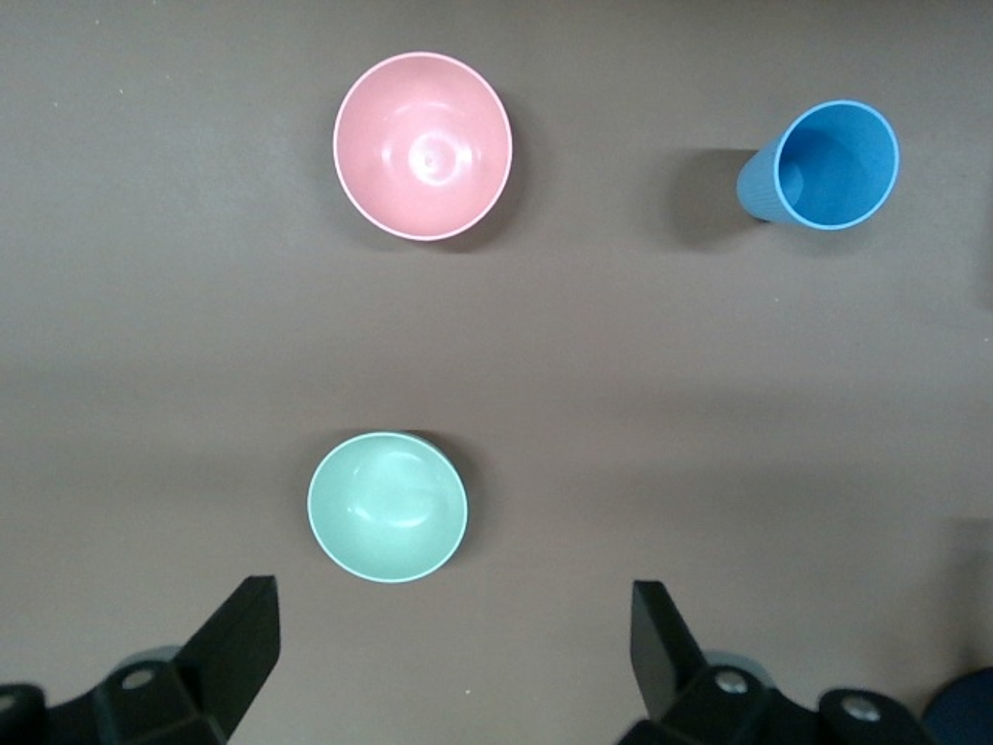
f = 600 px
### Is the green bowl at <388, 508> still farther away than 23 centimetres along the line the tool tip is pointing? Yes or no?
Yes

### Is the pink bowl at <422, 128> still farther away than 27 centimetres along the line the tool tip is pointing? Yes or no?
Yes

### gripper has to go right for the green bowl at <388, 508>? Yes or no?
No

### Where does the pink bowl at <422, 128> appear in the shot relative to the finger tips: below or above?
Above

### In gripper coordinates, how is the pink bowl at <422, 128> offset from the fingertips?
4.9 centimetres to the left, 22.1 centimetres up, 35.0 centimetres forward

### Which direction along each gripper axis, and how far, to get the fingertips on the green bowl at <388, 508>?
8.9 centimetres to the left, 11.0 centimetres down, 38.6 centimetres forward

